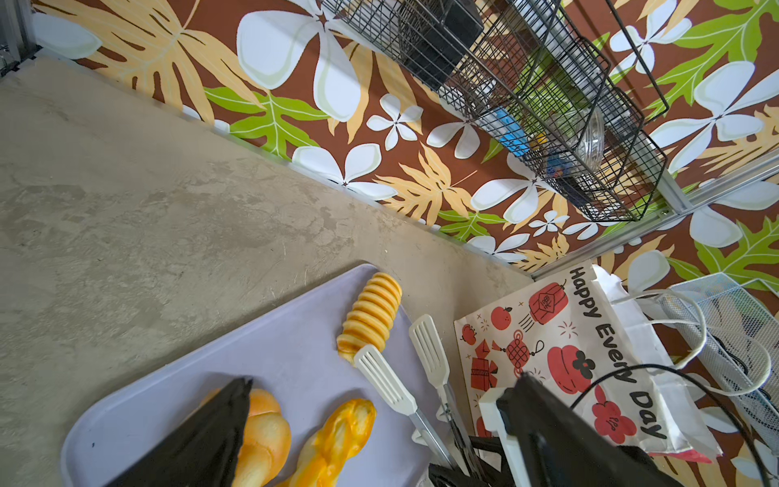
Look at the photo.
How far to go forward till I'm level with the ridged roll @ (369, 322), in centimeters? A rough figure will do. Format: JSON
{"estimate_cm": 23}

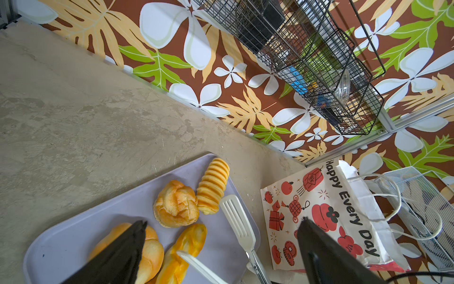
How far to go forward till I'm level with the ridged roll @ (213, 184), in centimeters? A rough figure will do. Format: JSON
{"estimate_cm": 24}

